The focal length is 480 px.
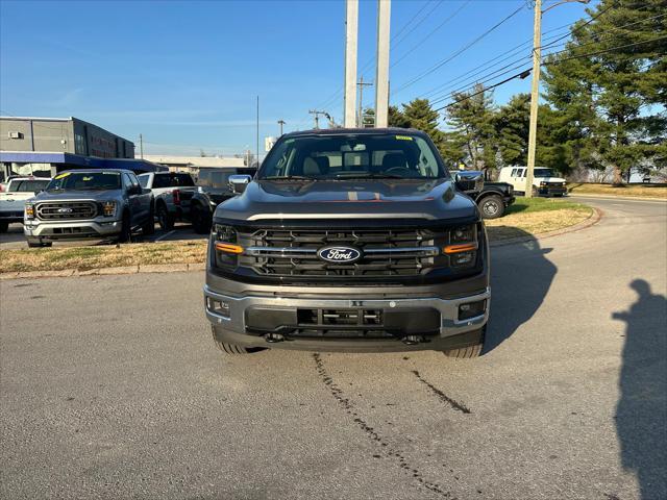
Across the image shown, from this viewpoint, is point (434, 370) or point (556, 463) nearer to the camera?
point (556, 463)

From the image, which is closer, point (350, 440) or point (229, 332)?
point (350, 440)

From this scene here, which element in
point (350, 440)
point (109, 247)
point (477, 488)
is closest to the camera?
point (477, 488)

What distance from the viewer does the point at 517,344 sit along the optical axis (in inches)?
176

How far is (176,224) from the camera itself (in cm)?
1834

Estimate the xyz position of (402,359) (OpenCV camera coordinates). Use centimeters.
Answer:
(59, 93, 410)

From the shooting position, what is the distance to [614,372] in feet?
12.6

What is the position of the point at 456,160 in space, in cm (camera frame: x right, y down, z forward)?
(1413, -1020, 5534)

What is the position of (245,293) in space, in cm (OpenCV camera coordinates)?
(-60, 29, 328)

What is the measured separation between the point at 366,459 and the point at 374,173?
2.70m

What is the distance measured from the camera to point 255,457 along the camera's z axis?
8.96 feet

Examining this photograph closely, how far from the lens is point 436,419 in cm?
314

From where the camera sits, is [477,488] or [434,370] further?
[434,370]

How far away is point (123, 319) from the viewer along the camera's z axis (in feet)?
17.7

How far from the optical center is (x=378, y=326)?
3104 mm

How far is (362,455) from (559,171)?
48.6m

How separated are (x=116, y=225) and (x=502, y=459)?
9.39 metres

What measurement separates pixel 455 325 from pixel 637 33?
38364mm

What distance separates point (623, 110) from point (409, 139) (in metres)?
39.8

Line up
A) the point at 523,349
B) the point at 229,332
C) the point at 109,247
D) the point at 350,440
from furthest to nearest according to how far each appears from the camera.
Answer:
the point at 109,247 → the point at 523,349 → the point at 229,332 → the point at 350,440

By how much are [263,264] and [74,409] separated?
1631 mm

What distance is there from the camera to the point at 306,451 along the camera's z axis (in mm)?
2793

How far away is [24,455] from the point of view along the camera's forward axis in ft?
9.04
